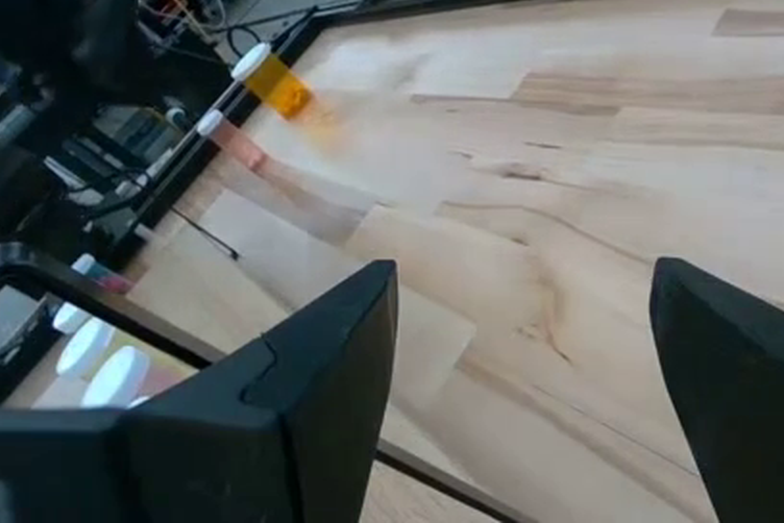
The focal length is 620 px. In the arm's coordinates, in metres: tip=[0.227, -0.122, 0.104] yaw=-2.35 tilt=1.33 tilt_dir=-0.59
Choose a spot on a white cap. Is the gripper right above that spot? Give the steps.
White cap: pixel (112, 389)
Going straight down, the gripper lands at: (760, 513)
Offset right in the picture: about -0.216 m
Offset up in the picture: about 0.073 m
Picture right, in the arm's axes = (cos(yaw), sin(yaw)) = (cos(-2.35), sin(-2.35)) = (-0.703, -0.711)
Picture up, in the arm's axes = (-sin(yaw), cos(yaw)) = (0.711, -0.703)
Move = offset right * picture right + offset up * picture up = -0.216 * (-0.703, -0.711) + 0.073 * (0.711, -0.703) = (0.204, 0.102) m
Goal = tip + move = (0.227, -0.122) + (0.204, 0.102) = (0.431, -0.020) m
Distance to move = sqrt(0.204^2 + 0.102^2) = 0.228 m
Lined up (within 0.02 m)? 0.228 >= 0.02, so no
